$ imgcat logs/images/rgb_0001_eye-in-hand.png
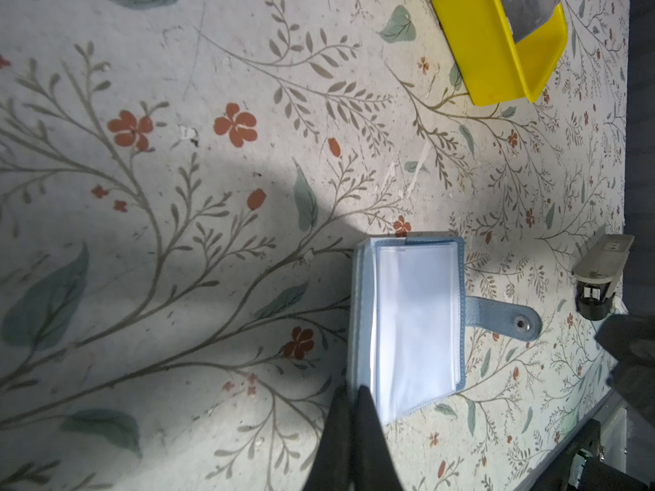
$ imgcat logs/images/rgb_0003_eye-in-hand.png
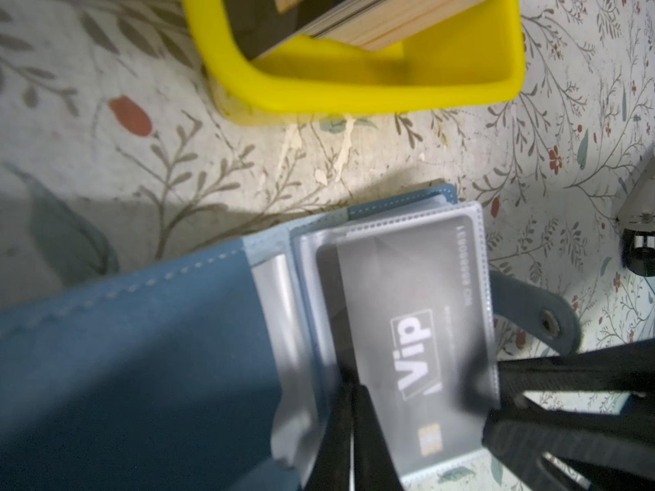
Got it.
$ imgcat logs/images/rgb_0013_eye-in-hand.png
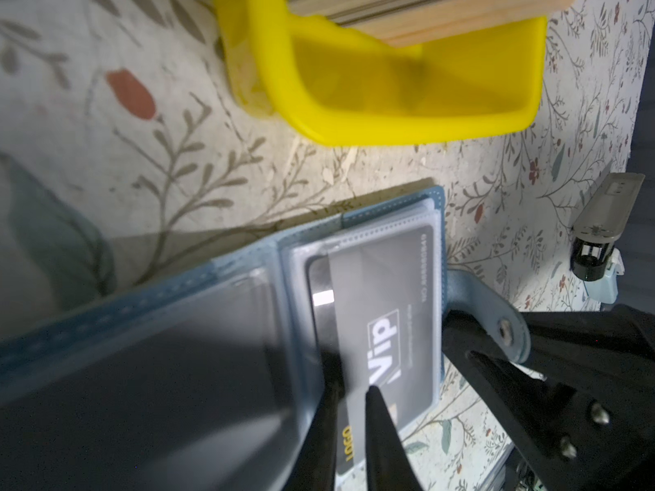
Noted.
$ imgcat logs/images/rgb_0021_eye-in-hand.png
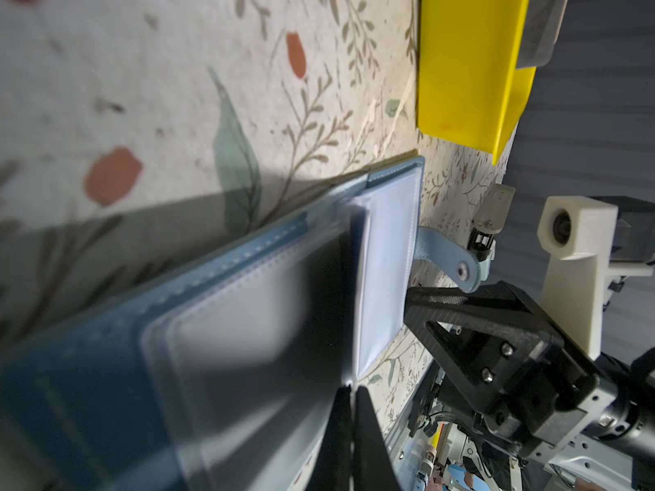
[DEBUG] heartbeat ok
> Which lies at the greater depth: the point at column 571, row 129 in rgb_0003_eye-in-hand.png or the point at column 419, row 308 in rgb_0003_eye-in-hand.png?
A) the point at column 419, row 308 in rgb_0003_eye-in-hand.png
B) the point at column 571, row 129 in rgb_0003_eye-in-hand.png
B) the point at column 571, row 129 in rgb_0003_eye-in-hand.png
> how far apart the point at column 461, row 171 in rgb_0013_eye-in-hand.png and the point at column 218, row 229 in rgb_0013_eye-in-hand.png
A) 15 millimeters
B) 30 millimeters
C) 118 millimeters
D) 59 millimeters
C) 118 millimeters
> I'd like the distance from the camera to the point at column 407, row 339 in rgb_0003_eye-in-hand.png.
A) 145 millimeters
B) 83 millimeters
B) 83 millimeters
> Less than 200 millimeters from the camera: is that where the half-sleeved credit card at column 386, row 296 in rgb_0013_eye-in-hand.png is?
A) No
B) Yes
B) Yes
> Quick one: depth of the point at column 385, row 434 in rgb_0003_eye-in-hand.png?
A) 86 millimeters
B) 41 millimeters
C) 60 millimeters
A) 86 millimeters
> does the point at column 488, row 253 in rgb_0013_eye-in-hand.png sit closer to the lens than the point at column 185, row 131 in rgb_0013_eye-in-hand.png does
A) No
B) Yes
A) No
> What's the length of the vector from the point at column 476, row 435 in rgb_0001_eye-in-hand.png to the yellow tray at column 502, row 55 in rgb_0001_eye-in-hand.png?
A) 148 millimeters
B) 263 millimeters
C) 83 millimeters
B) 263 millimeters
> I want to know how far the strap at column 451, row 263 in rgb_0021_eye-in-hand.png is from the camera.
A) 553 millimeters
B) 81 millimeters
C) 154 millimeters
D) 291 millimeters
C) 154 millimeters
